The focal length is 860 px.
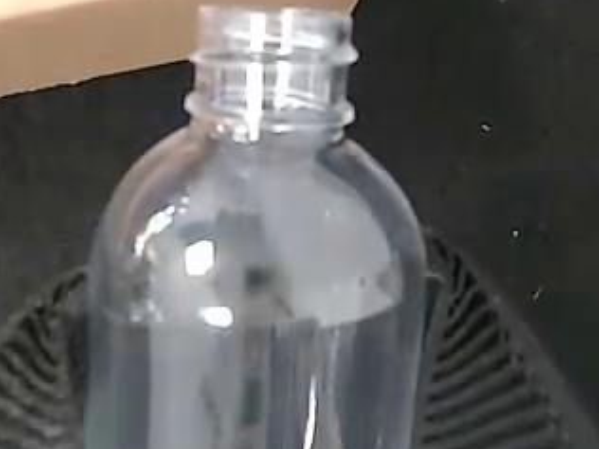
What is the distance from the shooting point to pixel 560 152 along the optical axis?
16.9 centimetres

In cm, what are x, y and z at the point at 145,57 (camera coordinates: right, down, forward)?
(-2.9, -3.1, 15.9)

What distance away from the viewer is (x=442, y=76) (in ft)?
0.55

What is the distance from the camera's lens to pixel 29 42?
132 mm

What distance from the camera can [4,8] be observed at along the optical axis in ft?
0.38

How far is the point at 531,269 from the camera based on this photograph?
0.557 ft

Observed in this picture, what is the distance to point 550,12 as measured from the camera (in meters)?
0.17

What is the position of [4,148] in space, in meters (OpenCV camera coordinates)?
(-0.058, -0.015, 0.168)

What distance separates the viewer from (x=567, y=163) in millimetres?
169

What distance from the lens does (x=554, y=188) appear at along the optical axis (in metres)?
0.17

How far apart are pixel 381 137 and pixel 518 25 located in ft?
0.11

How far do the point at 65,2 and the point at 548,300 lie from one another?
0.350ft

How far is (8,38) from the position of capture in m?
0.13

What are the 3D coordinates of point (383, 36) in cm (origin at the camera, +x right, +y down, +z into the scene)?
(1.7, -3.7, 16.8)
